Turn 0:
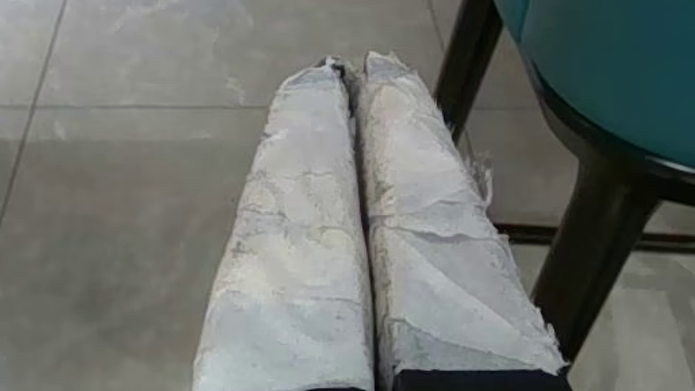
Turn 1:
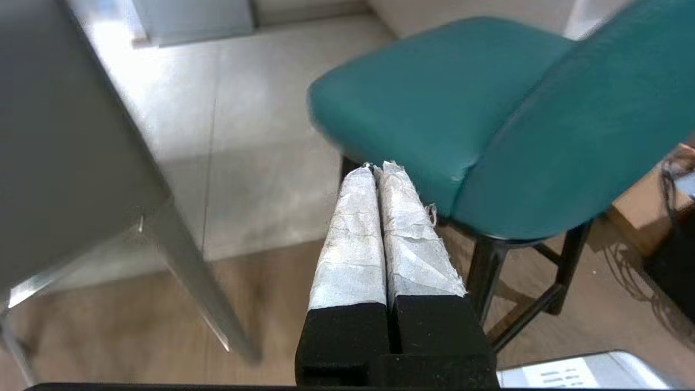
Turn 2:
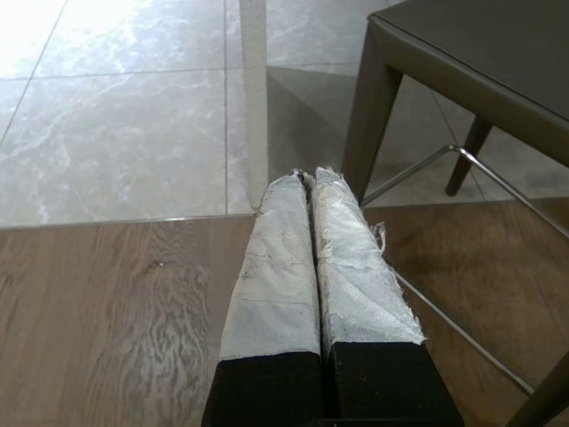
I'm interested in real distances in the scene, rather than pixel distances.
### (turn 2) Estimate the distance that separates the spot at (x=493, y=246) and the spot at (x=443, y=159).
About 10.9 inches apart.

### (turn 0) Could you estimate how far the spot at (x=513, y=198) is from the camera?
Roughly 46.4 inches from the viewpoint.

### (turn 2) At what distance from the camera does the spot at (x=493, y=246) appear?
I'd say 43.0 inches.

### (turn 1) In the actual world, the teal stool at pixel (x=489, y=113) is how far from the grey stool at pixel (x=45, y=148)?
The distance is about 18.5 inches.

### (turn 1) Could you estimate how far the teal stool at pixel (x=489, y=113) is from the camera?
The camera is 17.3 inches from the teal stool at pixel (x=489, y=113).

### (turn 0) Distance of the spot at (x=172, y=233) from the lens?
The camera is 42.4 inches from the spot at (x=172, y=233).

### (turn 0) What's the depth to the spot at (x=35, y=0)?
About 55.5 inches.

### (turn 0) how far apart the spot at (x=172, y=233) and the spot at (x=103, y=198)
~4.3 inches

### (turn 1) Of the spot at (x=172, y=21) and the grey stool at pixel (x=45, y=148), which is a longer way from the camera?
That's the spot at (x=172, y=21).

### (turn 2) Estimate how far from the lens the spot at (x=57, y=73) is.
That's 58.7 inches.

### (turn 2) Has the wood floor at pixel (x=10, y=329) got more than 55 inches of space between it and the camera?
No.

